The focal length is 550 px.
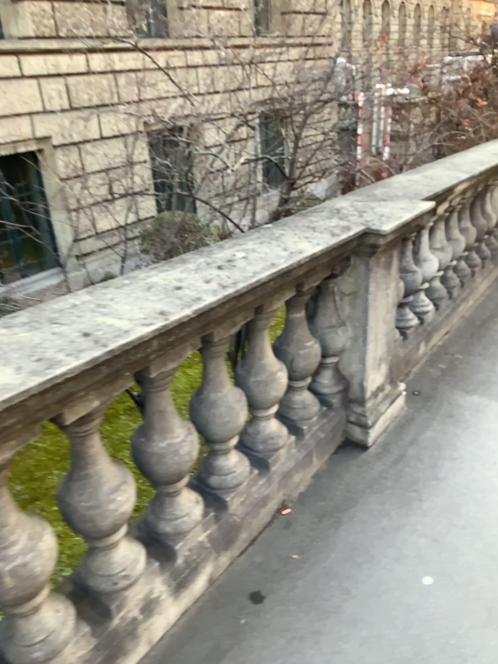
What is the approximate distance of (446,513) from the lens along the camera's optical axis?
2.11 meters

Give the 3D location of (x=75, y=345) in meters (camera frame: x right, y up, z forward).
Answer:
(-0.35, -0.04, 1.12)

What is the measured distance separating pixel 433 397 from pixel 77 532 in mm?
2047

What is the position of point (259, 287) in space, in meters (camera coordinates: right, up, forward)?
(0.03, 0.11, 1.60)

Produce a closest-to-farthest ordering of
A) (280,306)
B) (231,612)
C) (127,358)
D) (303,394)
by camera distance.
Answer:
1. (127,358)
2. (231,612)
3. (280,306)
4. (303,394)

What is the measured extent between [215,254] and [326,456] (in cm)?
115

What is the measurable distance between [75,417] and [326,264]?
1043mm

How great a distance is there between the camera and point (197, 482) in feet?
6.07

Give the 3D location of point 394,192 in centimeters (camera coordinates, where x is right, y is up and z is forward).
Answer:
(68, 61, 253)

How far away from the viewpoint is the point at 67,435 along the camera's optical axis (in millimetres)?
1342

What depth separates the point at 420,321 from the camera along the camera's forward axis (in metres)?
3.29

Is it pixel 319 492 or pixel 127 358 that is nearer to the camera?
pixel 127 358

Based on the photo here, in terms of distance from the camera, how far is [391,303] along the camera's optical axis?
281 cm

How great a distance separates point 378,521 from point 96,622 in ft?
3.55

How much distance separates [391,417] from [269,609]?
4.04ft

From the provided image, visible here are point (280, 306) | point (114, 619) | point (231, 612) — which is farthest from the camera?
point (280, 306)

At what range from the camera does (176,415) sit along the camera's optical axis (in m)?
2.01

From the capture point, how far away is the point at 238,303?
1592mm

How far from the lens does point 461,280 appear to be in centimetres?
368

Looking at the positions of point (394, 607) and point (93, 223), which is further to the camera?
point (93, 223)

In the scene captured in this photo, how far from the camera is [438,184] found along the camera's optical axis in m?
2.66

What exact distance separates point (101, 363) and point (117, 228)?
1.59 meters

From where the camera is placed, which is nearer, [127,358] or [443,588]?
[127,358]
